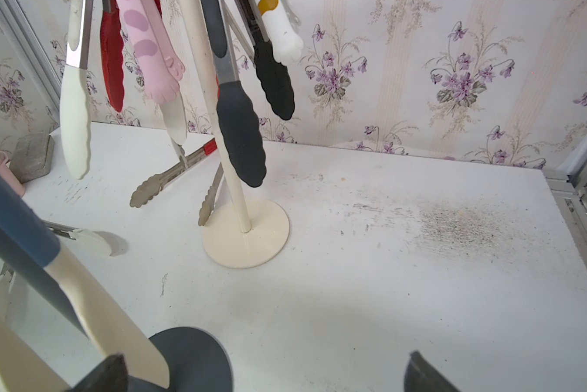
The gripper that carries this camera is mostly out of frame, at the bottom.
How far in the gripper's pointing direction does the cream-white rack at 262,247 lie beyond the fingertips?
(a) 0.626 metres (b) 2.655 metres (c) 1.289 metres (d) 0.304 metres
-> d
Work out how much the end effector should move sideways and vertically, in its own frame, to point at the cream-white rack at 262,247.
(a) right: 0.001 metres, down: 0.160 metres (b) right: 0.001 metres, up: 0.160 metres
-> a
